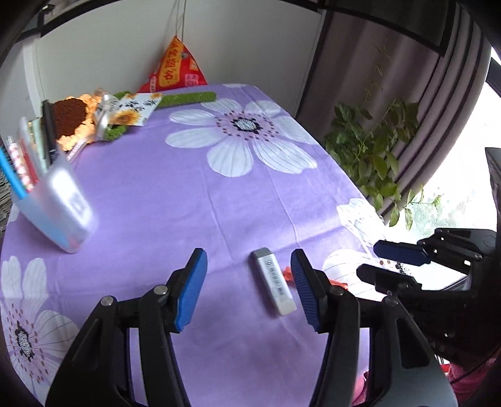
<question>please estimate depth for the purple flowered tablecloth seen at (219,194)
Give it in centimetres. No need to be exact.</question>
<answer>21 cm</answer>
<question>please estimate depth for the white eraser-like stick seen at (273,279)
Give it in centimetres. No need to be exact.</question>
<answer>15 cm</answer>
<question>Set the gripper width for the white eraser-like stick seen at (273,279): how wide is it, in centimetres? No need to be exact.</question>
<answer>2 cm</answer>
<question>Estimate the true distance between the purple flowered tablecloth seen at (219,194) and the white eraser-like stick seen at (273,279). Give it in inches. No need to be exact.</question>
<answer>4 in</answer>
